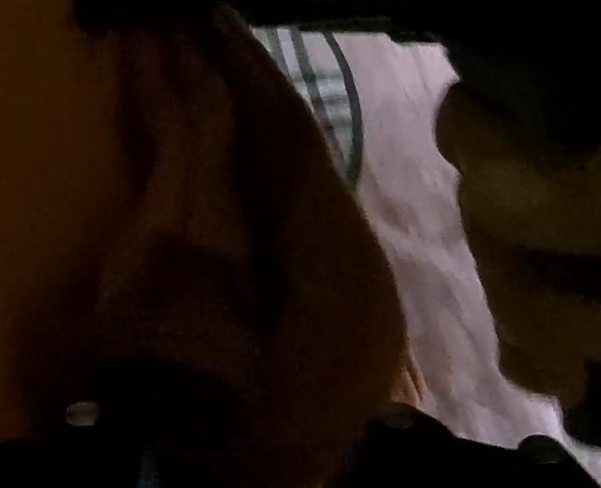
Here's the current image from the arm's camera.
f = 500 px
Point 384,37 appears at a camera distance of 25 centimetres.
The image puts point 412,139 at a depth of 24 centimetres.
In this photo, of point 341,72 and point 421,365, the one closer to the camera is point 421,365.
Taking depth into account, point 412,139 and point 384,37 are 6 centimetres apart.
